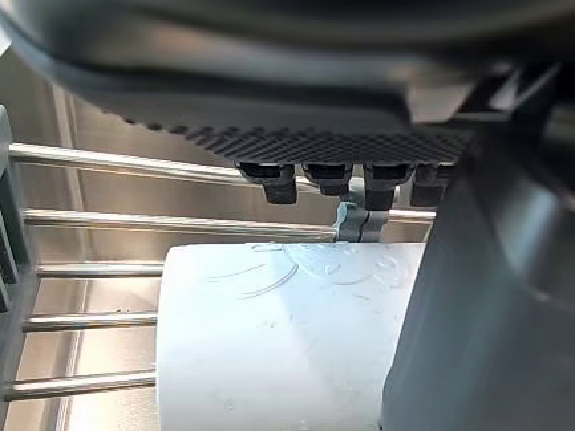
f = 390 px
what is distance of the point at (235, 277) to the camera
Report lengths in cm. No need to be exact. 11 centimetres.
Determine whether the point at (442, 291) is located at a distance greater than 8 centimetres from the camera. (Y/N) N.
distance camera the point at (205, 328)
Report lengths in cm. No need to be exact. 10 centimetres.
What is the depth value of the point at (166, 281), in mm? 112 millimetres.
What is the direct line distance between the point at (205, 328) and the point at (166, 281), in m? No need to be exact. 0.02 metres.
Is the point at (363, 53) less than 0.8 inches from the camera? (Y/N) N.
